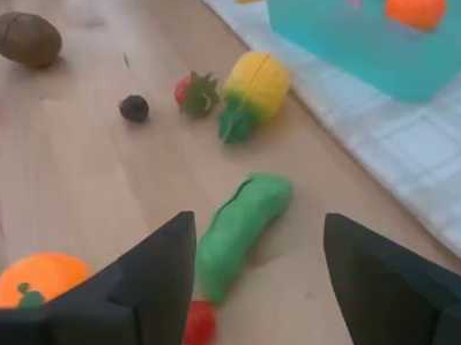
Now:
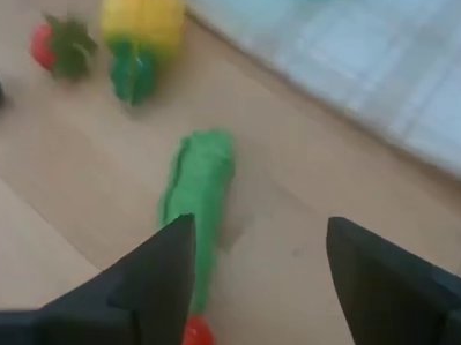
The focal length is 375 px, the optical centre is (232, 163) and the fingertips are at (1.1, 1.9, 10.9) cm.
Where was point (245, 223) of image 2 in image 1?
[277, 255]
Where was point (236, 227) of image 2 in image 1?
[269, 256]
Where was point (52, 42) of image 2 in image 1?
[189, 89]
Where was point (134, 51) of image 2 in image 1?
[240, 106]
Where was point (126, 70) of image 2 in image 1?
[229, 118]
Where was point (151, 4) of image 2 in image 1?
[262, 77]
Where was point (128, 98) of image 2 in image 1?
[224, 138]
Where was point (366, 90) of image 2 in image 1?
[424, 184]
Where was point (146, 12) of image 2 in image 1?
[256, 81]
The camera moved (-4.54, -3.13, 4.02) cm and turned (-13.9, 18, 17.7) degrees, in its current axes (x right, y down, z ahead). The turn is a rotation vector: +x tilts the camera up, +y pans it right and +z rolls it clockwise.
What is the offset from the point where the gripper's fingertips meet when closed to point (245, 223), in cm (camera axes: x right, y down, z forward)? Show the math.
Match in image 1: (277, 255)
Lens distortion: small
Corrected for the turn = (277, 255) rotated by (13.9, -18, -17.7) degrees = (171, 164)
Parallax in x = 171 - 245 = -74 px
Pixels from centre = 171 - 232 = -61 px
Depth = (focal length * move right - pixels from centre * move ahead) / parallax = (375 * (-4.54) - (-61) * 4.02) / (-74) = (-1702.5 - (-245.22)) / (-74) = -1457.28 / (-74) = 19.7 cm
Right of the camera = (x - centre x) * depth / focal length = (245 - 232) * 19.7 / 375 = 0.7 cm
Down from the camera = (y - centre y) * depth / focal length = (223 - 163) * 19.7 / 375 = 3.2 cm
From the fingertips = (right, down, depth) - fingertips = (0.7, 3.2, 19.7) - (1.1, 1.9, 10.9) = (-0.4, 1.3, 8.8) cm
Would the fingertips close on that exact spot? no
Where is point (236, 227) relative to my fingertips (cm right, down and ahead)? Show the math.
Match in image 1: (269, 256)
Lens distortion: small
Corrected for the turn = (269, 256) rotated by (13.9, -18, -17.7) degrees = (164, 167)
Parallax in x = 164 - 236 = -72 px
Pixels from centre = 164 - 232 = -68 px
Depth = (focal length * move right - pixels from centre * move ahead) / parallax = (375 * (-4.54) - (-68) * 4.02) / (-72) = (-1702.5 - (-273.36)) / (-72) = -1429.14 / (-72) = 19.8 cm
Right of the camera = (x - centre x) * depth / focal length = (236 - 232) * 19.8 / 375 = 0.2 cm
Down from the camera = (y - centre y) * depth / focal length = (227 - 163) * 19.8 / 375 = 3.4 cm
From the fingertips = (right, down, depth) - fingertips = (0.2, 3.4, 19.8) - (1.1, 1.9, 10.9) = (-0.9, 1.5, 8.9) cm
Would the fingertips close on that exact spot? no
